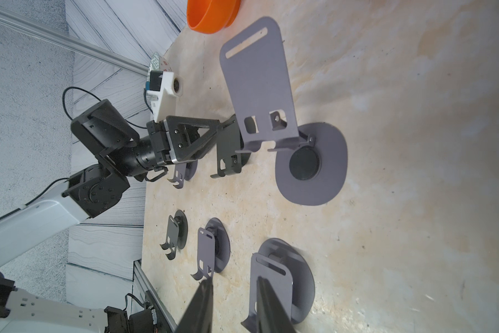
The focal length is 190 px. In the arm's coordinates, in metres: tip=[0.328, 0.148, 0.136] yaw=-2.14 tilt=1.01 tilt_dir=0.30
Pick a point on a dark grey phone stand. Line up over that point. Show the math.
Dark grey phone stand: at (312, 155)
Spot straight below the gripper: (340, 247)
Gap right in the image ~ -0.020 m
Gap up in the image ~ 0.083 m
Image right, in the arm's axes = (cos(yaw), sin(yaw)) = (cos(-2.14), sin(-2.14)) = (-0.539, -0.842)
Image up, in the arm's axes = (-sin(yaw), cos(yaw)) = (0.842, -0.539)
Move = gap right * image right + gap up * image up = -0.020 * (-0.539, -0.842) + 0.083 * (0.842, -0.539) = (0.081, -0.028) m
Target = tip + move = (0.328, 0.148) + (0.081, -0.028) = (0.409, 0.120) m
Distance to move = sqrt(0.081**2 + (-0.028)**2) = 0.086 m
Already lined up (within 0.02 m)? 0.086 >= 0.02, so no
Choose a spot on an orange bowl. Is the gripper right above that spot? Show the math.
Orange bowl: at (210, 14)
Spot straight below the gripper: (340, 247)
Gap right in the image ~ -0.143 m
Gap up in the image ~ 0.298 m
Image right, in the arm's axes = (cos(yaw), sin(yaw)) = (cos(-2.14), sin(-2.14)) = (-0.539, -0.842)
Image up, in the arm's axes = (-sin(yaw), cos(yaw)) = (0.842, -0.539)
Move = gap right * image right + gap up * image up = -0.143 * (-0.539, -0.842) + 0.298 * (0.842, -0.539) = (0.328, -0.040) m
Target = tip + move = (0.328, 0.148) + (0.328, -0.040) = (0.656, 0.108) m
Distance to move = sqrt(0.328**2 + (-0.040)**2) = 0.330 m
Lined up (within 0.02 m)? 0.330 >= 0.02, so no
